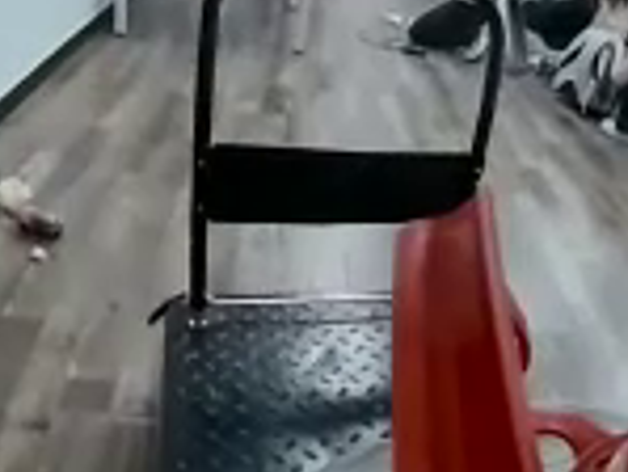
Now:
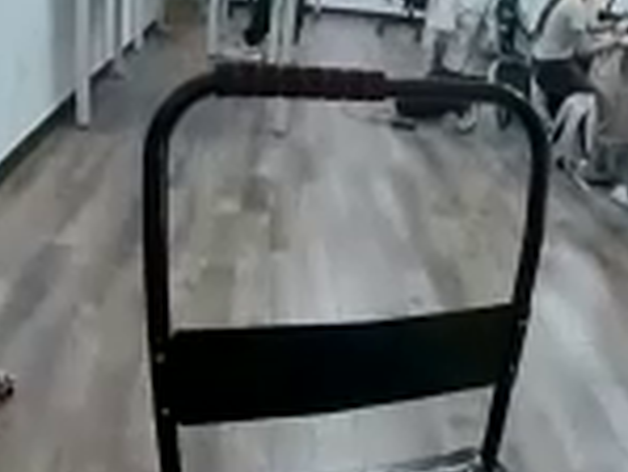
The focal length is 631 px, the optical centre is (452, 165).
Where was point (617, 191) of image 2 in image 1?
[605, 122]
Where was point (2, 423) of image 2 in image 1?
[51, 256]
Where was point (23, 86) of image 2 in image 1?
out of view
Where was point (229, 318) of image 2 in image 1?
hidden
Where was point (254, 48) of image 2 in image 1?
out of view
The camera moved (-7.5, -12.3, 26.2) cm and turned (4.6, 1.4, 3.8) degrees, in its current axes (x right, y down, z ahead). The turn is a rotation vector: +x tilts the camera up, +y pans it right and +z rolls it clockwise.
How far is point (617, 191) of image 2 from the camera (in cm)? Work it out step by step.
Match in image 1: (605, 122)
Lens distortion: small
Corrected for the turn = (605, 122) rotated by (-4.6, -1.4, -3.8) degrees = (587, 163)
Disparity in x = 587 - 617 = -30 px
Pixels from centre = 587 - 452 = 135 px
Depth = (focal length * move right - pixels from centre * move ahead) / disparity = (631 * (-7.5) - 135 * 26.2) / (-30) = (-4732.5 - 3537) / (-30) = -8269.5 / (-30) = 275.6 cm
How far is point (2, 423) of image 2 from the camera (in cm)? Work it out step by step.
Match in image 1: (51, 256)
Lens distortion: too large to triangulate
Estimated depth ~ 105.6 cm
